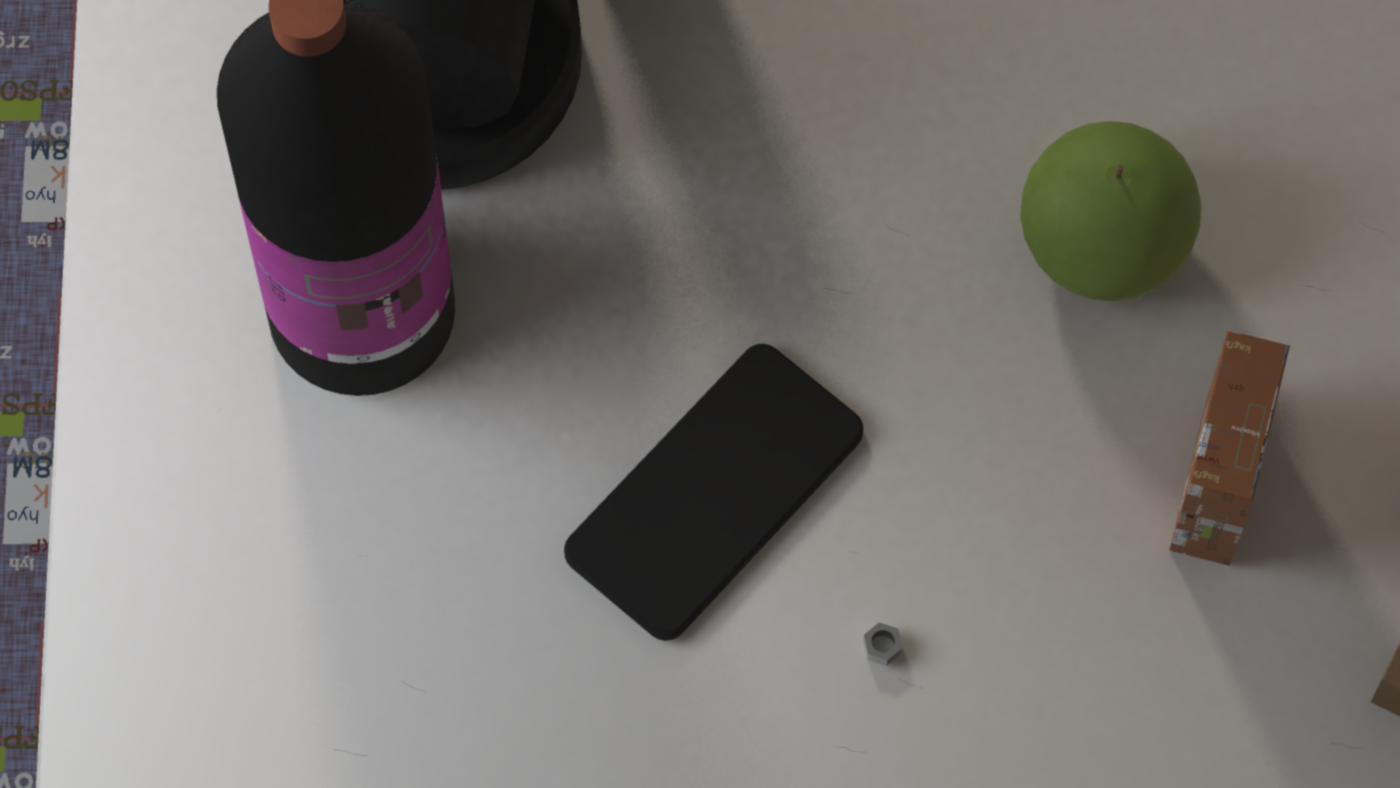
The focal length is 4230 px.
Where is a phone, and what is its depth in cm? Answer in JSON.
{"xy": [713, 491], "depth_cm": 194.2}
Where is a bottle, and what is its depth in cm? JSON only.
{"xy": [340, 192], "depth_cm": 176.0}
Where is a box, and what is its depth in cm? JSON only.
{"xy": [1229, 447], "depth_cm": 186.7}
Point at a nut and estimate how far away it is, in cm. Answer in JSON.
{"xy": [888, 633], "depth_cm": 191.9}
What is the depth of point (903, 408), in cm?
196.6
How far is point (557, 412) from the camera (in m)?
1.965
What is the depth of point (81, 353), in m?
1.976
